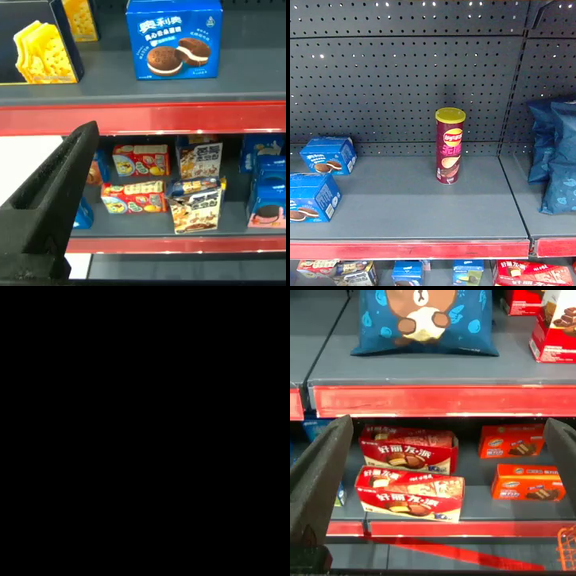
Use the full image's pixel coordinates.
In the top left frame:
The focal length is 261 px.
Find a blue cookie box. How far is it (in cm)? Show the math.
Location: (173, 39)
Edge pixels: (130, 40), (220, 40)
Size in pixels = 220 - 130 = 90 px
Actual size ≈ 10.1 cm
Distance = focal length · actual size / size in pixels = 261 · 10.1 / 90 = 29.3 cm
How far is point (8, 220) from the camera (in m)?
0.073
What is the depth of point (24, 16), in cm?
27.5
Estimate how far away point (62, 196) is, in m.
0.088
